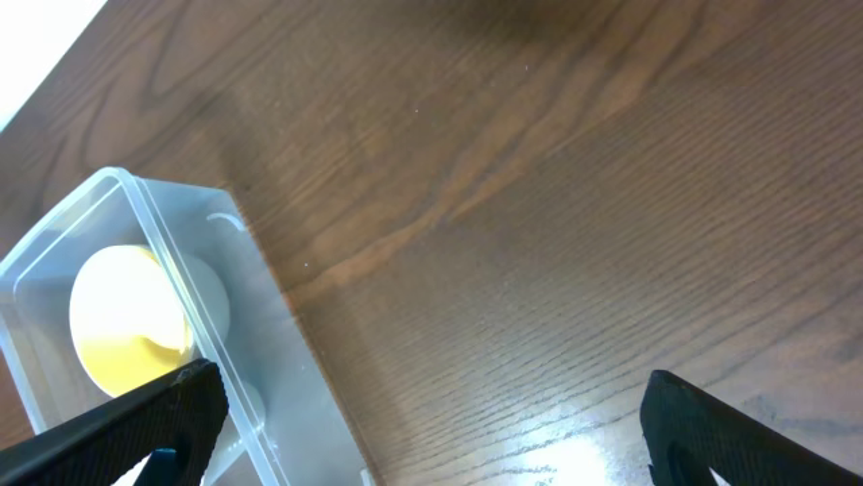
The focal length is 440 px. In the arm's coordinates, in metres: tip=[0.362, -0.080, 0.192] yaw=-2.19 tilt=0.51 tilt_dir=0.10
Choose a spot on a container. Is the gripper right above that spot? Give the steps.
Container: at (298, 458)
Where the gripper would land: (535, 280)
Gap right in the image: about -0.187 m
Gap up in the image: about -0.159 m
Image right, in the arm's axes = (cos(yaw), sin(yaw)) = (cos(-2.19), sin(-2.19)) = (-0.580, -0.814)
Image up, in the arm's axes = (-sin(yaw), cos(yaw)) = (0.814, -0.580)
Move = gap right * image right + gap up * image up = -0.187 * (-0.580, -0.814) + (-0.159) * (0.814, -0.580) = (-0.021, 0.244) m
Goal = tip + move = (0.362, -0.080) + (-0.021, 0.244) = (0.341, 0.164) m
Length of the move = sqrt((-0.021)^2 + 0.244^2) = 0.245 m
Lined up (within 0.02 m)? 0.245 >= 0.02, so no
